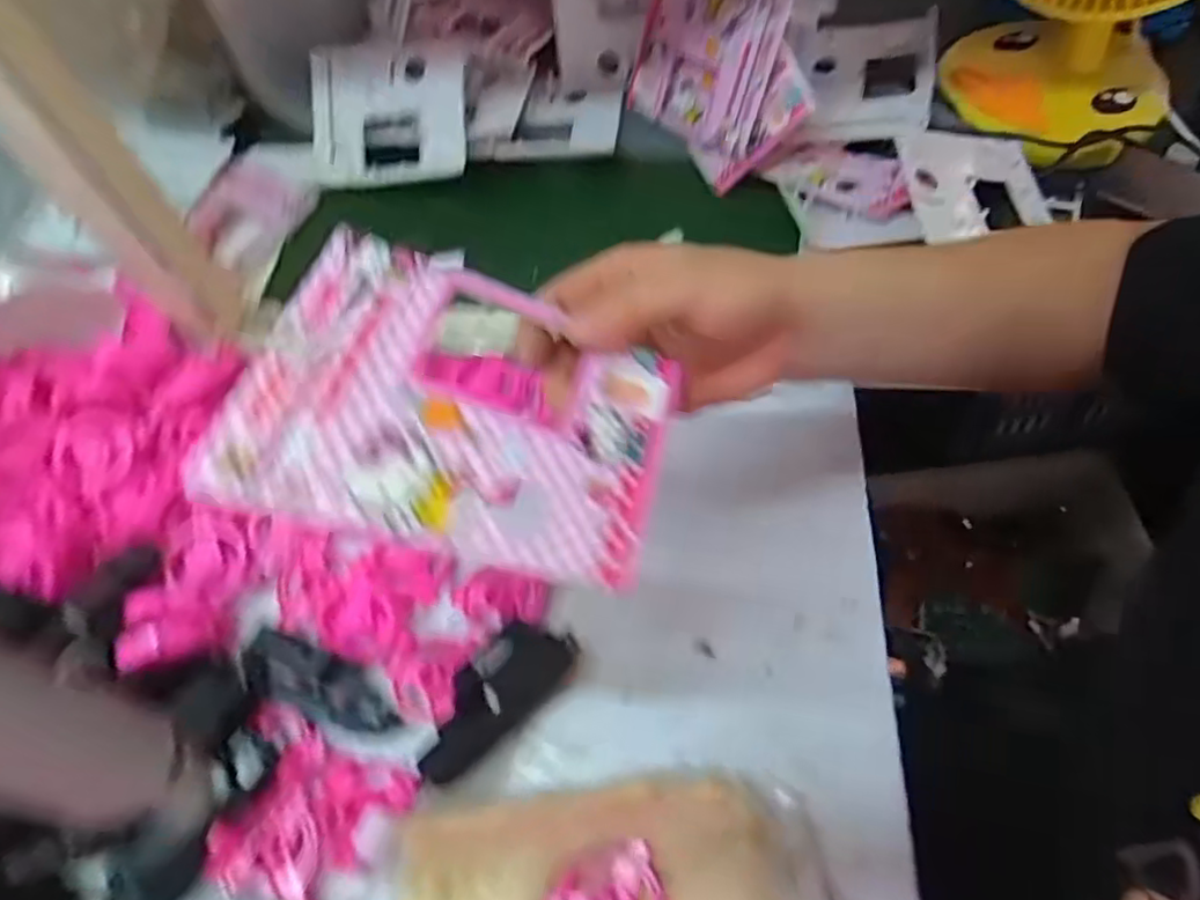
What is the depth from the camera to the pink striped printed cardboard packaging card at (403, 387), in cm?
27.0
